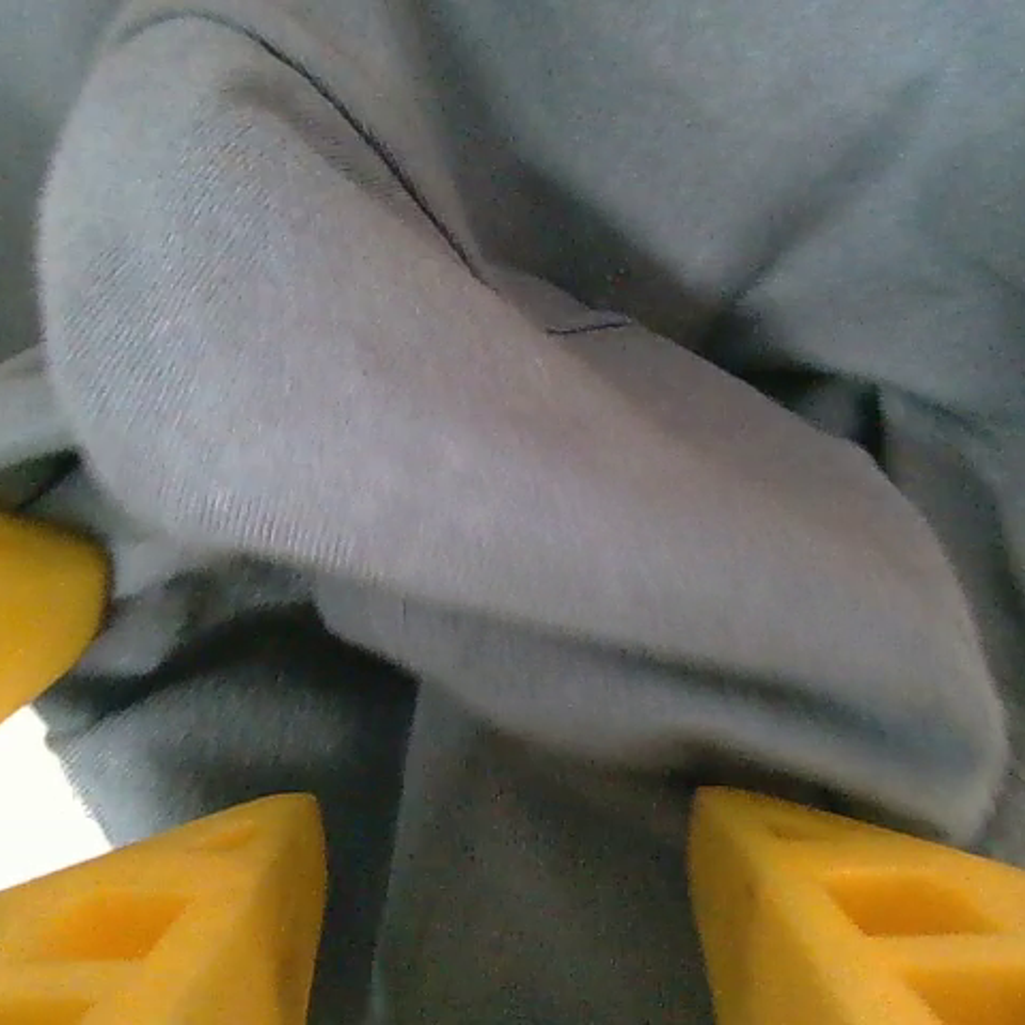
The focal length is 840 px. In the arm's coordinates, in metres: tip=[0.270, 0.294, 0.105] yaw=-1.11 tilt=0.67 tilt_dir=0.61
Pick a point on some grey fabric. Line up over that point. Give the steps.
Grey fabric: at (673, 374)
Where the gripper would land: (514, 820)
Error right in the image ≈ 0.022 m
Error up in the image ≈ 0.054 m
Image right, in the arm's axes = (cos(yaw), sin(yaw)) = (cos(-1.11), sin(-1.11)) = (0.445, -0.896)
Image up, in the arm's axes = (-sin(yaw), cos(yaw)) = (0.896, 0.445)
Move = error right · image right + error up · image up = 0.022 · (0.445, -0.896) + 0.054 · (0.896, 0.445) = (0.058, 0.004) m
Goal = tip + move = (0.270, 0.294) + (0.058, 0.004) = (0.328, 0.298) m
Length of the move = √(0.058² + 0.004²) = 0.058 m
Lined up already (within 0.02 m)? 0.058 ≥ 0.02, so no
